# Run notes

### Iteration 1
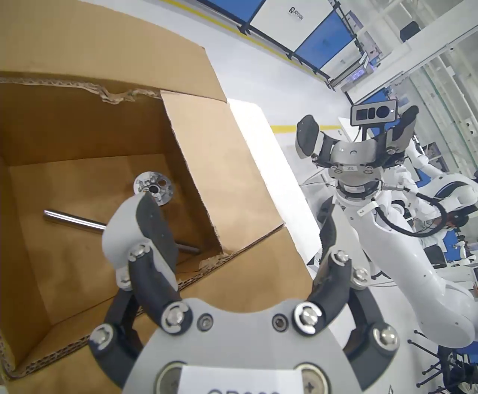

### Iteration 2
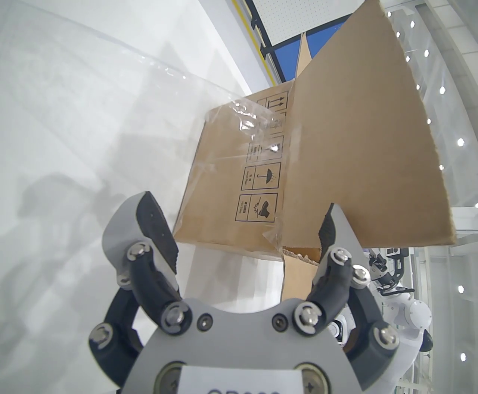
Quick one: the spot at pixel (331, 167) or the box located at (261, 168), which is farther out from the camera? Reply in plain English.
It's the box located at (261, 168).
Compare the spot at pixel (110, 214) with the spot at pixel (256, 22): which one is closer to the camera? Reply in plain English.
The spot at pixel (110, 214) is nearer the lens.
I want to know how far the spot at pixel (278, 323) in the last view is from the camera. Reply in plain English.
About 0.060 m from the camera.
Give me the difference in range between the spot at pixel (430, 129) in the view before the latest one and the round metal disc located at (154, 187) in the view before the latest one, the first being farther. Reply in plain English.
Roughly 4.150 m.
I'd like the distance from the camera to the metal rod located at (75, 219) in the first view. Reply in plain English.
Estimated at 0.236 m.
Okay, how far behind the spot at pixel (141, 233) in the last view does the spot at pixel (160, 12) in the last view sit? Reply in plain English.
0.156 m more distance.
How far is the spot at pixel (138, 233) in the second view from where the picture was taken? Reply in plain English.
Looks like 0.084 m.
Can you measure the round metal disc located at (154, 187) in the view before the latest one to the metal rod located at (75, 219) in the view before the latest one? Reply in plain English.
~0.113 m
